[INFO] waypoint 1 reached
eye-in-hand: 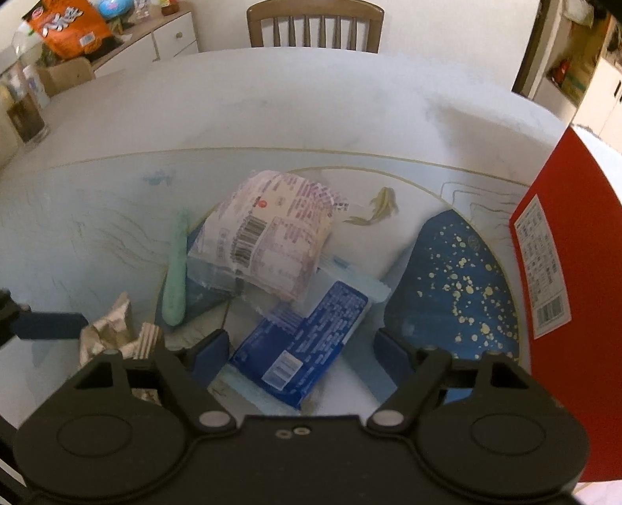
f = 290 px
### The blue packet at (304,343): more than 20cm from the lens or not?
no

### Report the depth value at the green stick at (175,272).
17.9cm

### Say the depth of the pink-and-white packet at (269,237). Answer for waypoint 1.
14.8cm

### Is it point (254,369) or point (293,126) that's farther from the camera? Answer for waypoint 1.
point (293,126)

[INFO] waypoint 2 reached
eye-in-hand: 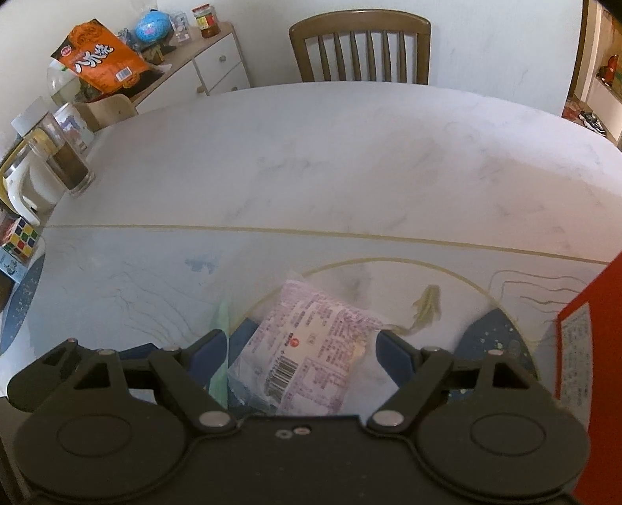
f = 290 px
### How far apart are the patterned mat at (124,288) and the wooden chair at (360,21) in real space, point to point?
96.2cm

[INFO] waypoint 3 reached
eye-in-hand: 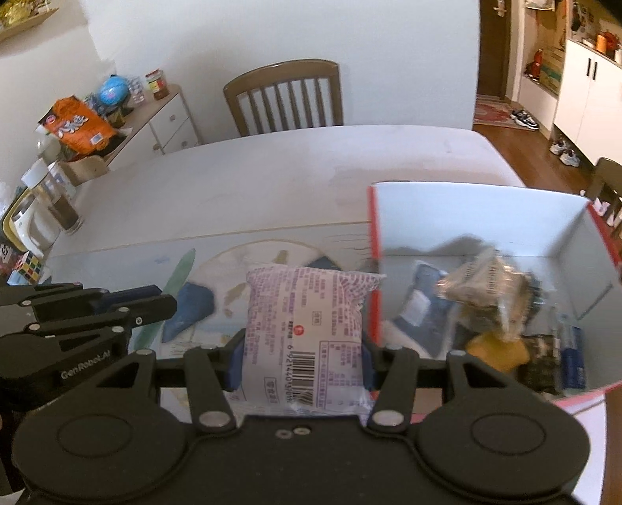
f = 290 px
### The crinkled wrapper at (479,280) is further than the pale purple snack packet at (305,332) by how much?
12.5cm

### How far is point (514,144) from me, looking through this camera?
179.6cm

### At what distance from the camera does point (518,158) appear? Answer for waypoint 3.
167.7cm

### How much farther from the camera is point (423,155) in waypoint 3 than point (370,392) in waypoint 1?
33.7cm

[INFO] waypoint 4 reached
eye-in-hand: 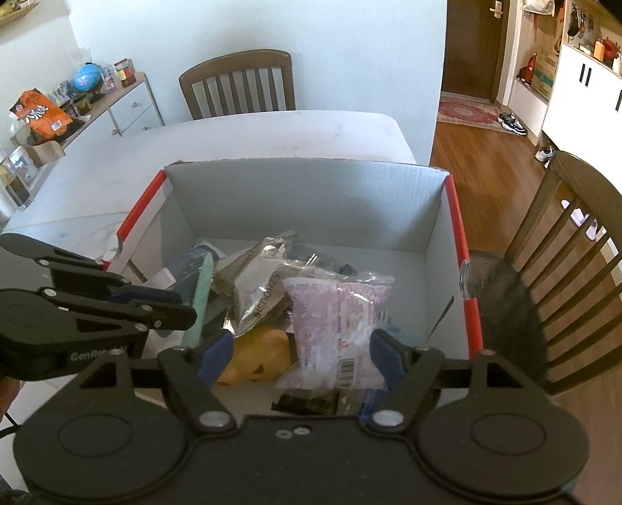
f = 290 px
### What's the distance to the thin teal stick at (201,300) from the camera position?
23.3cm

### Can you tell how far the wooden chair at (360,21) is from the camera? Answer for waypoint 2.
71.1cm

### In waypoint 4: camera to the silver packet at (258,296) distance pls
21.2cm

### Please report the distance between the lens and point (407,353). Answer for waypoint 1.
9.9cm

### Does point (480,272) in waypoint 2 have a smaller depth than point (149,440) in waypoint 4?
no

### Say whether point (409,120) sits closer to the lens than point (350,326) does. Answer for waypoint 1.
no

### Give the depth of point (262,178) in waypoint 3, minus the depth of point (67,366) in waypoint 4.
42.4cm

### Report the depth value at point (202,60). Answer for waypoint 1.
39.8cm

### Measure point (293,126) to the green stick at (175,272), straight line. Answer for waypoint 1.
18.2cm

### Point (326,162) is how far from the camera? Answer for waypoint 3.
50.5cm

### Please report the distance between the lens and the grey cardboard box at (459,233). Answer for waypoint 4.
18.4cm

